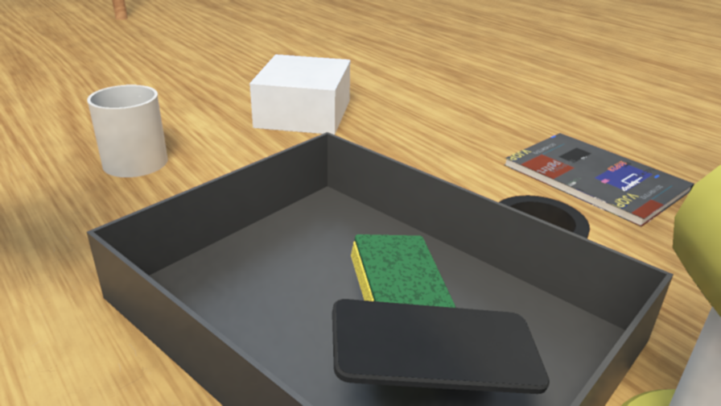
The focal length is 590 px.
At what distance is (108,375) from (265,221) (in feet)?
0.812

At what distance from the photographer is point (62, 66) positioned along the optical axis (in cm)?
111.6

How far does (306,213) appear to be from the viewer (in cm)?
68.6

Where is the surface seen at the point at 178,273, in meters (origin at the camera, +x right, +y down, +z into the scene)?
(-0.181, 0.070, 0.585)

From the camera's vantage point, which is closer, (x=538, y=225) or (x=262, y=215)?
(x=538, y=225)

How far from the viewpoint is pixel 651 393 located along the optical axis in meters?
0.429

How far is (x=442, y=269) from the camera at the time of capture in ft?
1.976

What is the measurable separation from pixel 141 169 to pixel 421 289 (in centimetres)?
44.8

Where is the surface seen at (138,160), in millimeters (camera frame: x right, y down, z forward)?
(-281, -54, 749)

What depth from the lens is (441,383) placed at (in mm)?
389

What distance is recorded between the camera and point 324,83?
86.7 cm

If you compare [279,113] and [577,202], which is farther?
[279,113]

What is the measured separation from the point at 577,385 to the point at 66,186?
0.620m

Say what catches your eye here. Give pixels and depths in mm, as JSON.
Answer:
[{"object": "box", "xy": [301, 94], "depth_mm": 857}, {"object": "sponge", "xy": [398, 271], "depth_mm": 488}, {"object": "phone", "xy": [434, 347], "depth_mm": 412}, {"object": "book", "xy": [600, 177], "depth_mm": 764}]

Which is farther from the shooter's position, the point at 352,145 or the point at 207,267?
the point at 352,145

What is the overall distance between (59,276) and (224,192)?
179 millimetres

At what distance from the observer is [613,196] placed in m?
0.722

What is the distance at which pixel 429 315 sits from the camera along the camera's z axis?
1.436 ft
